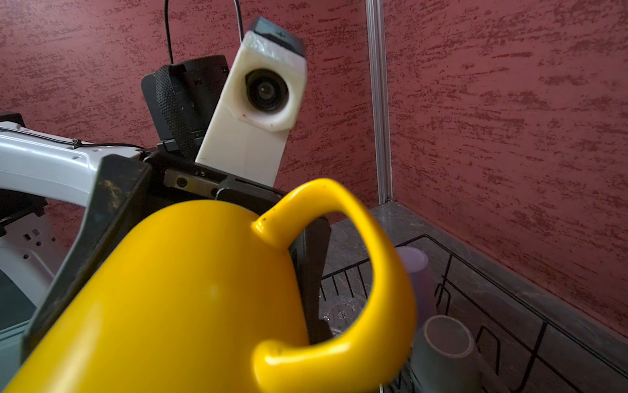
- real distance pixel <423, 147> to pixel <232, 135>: 65.0 cm
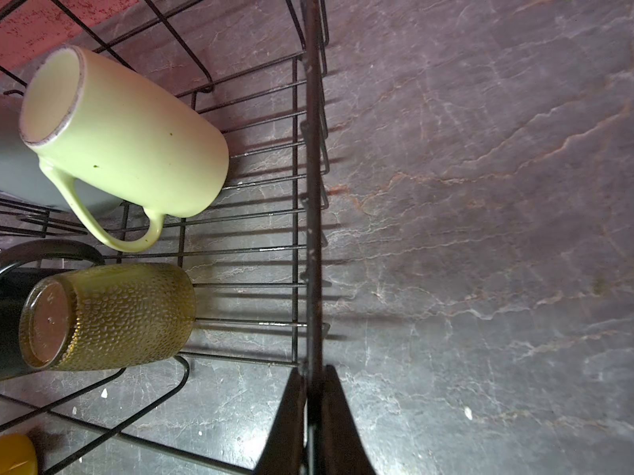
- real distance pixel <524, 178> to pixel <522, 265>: 5.2 cm
